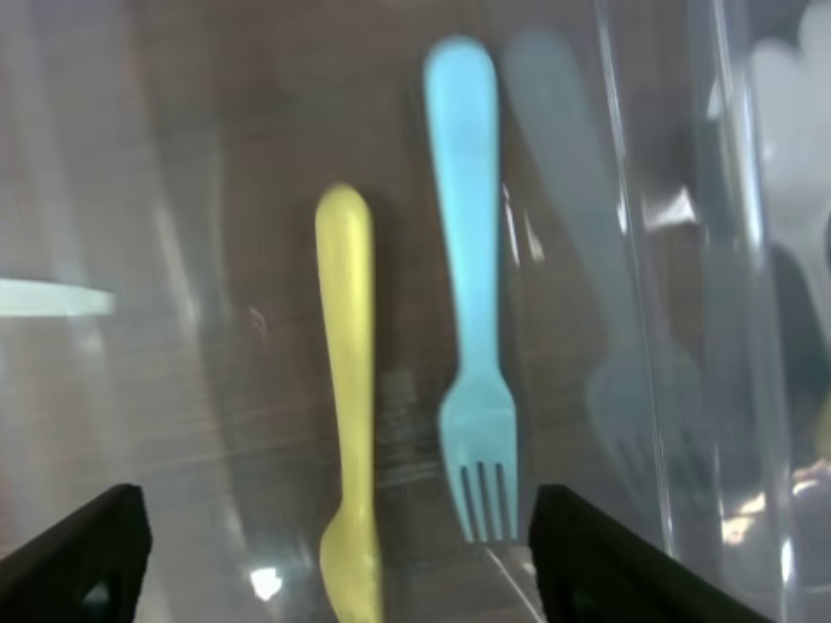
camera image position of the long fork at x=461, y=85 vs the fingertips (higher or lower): higher
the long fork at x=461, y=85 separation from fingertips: 14.2 cm
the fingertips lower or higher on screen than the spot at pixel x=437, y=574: higher
